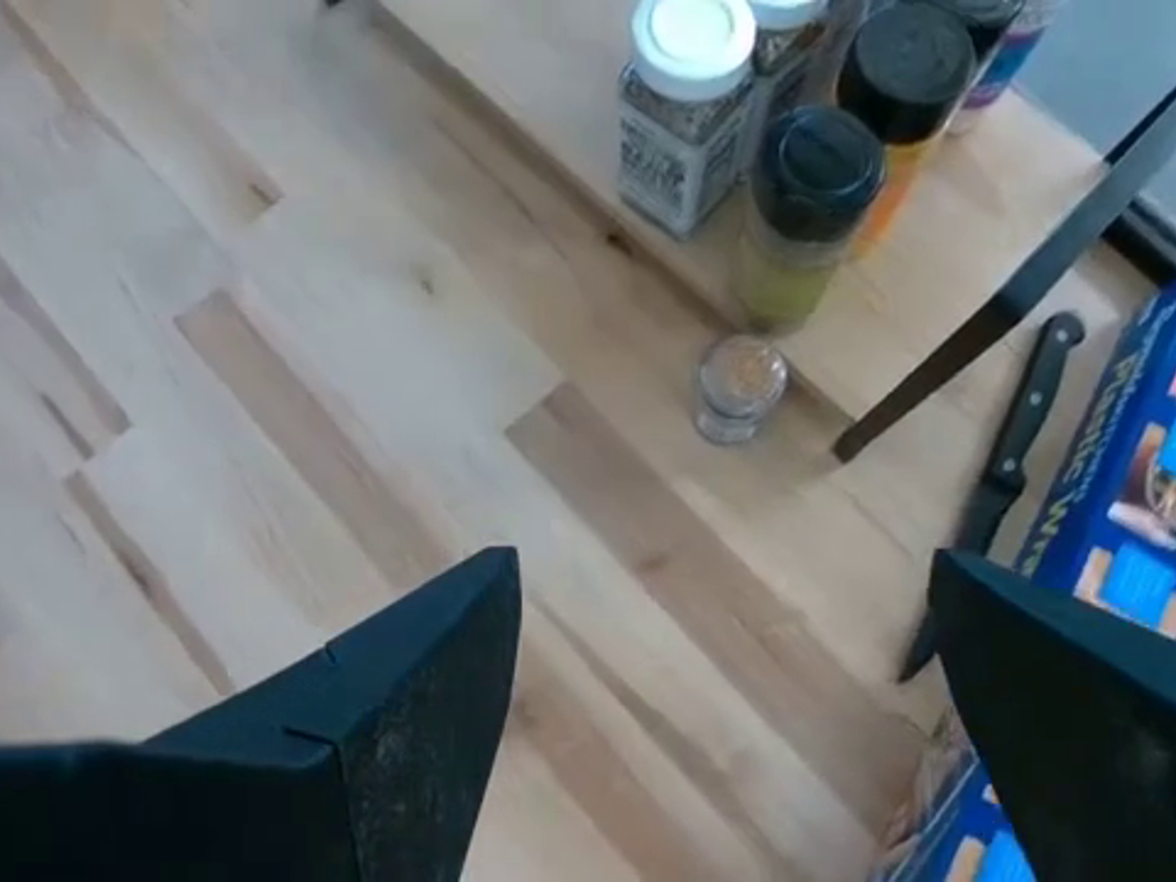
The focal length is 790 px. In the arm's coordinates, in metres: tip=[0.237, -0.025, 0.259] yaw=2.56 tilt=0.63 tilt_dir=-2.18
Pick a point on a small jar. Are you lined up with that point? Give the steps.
Small jar: pixel (684, 84)
Spot straight below the gripper: (664, 639)
Gap right in the picture ≈ 0.002 m
Gap up in the picture ≈ 0.186 m
Picture right, in the arm's axes = (cos(yaw), sin(yaw)) = (cos(2.56), sin(2.56)) = (-0.836, 0.549)
Picture up, in the arm's axes = (-sin(yaw), cos(yaw)) = (-0.549, -0.836)
Move = gap right × picture right + gap up × picture up = 0.002 × (-0.836, 0.549) + 0.186 × (-0.549, -0.836) = (-0.104, -0.154) m
Target = tip + move = (0.237, -0.025) + (-0.104, -0.154) = (0.133, -0.179) m
Distance to move = √((-0.104)² + (-0.154)²) = 0.186 m
Lined up (within 0.02 m)? 0.186 ≥ 0.02, so no
